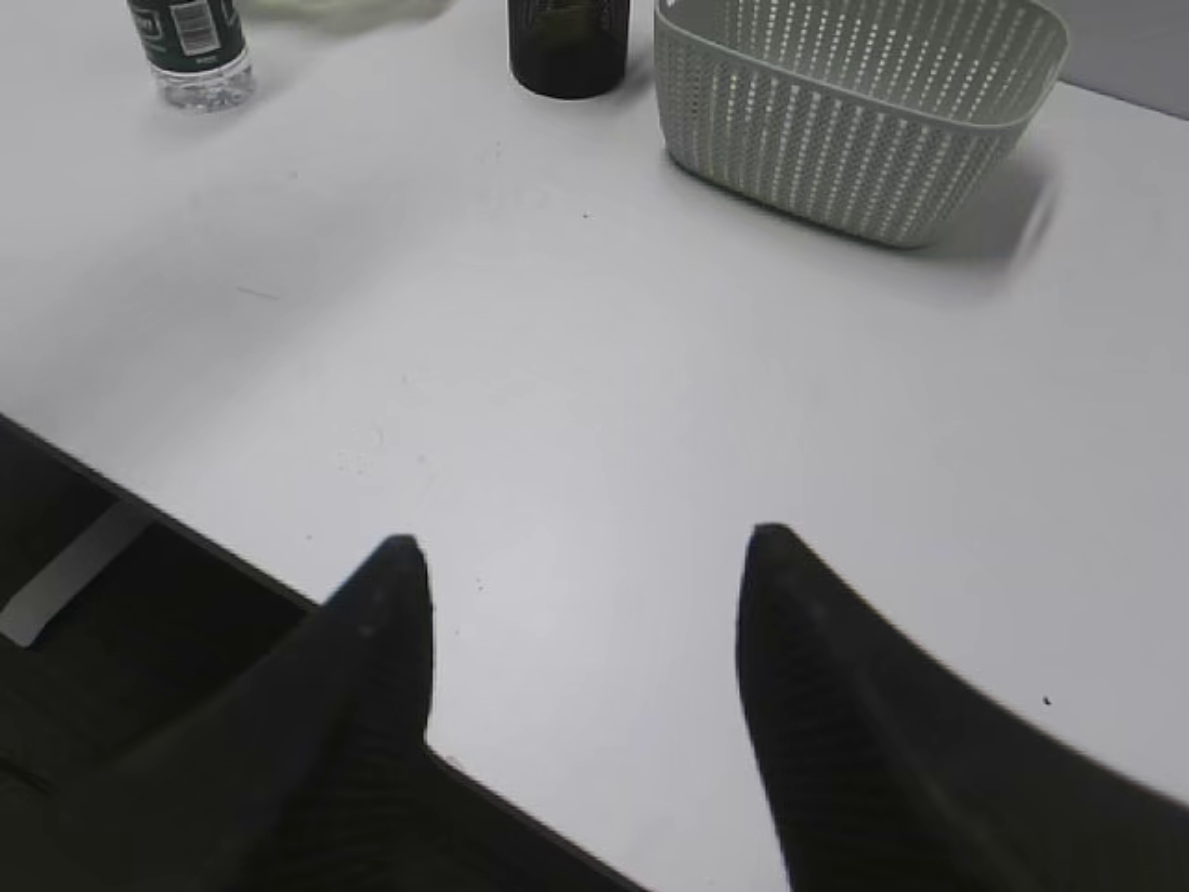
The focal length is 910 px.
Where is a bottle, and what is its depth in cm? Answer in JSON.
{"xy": [192, 38], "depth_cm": 52.7}
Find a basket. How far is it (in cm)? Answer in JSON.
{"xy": [857, 116], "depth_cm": 44.1}
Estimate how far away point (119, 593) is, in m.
1.12
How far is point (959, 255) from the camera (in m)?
0.50
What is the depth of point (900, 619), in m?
0.36
